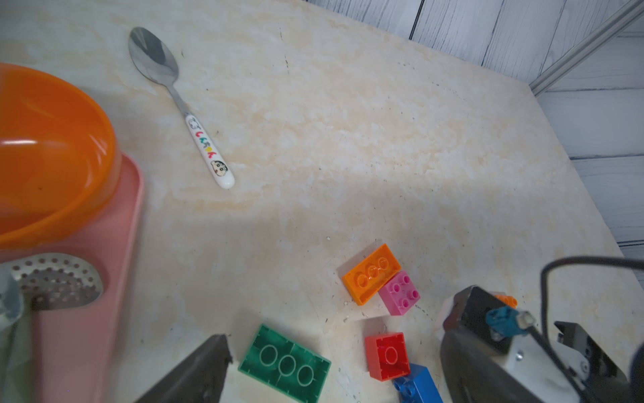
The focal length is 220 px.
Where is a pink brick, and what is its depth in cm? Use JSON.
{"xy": [398, 293], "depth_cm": 22.9}
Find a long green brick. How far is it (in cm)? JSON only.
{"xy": [283, 363], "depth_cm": 17.5}
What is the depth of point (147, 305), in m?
0.168
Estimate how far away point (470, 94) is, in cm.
48.5
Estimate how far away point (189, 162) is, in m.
0.217
